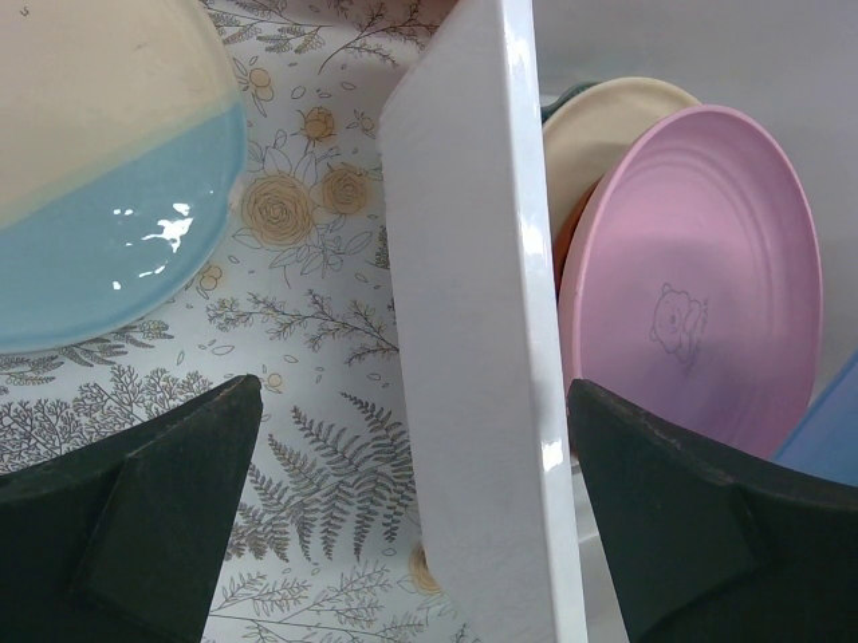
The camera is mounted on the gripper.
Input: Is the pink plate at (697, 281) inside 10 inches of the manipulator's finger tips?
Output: yes
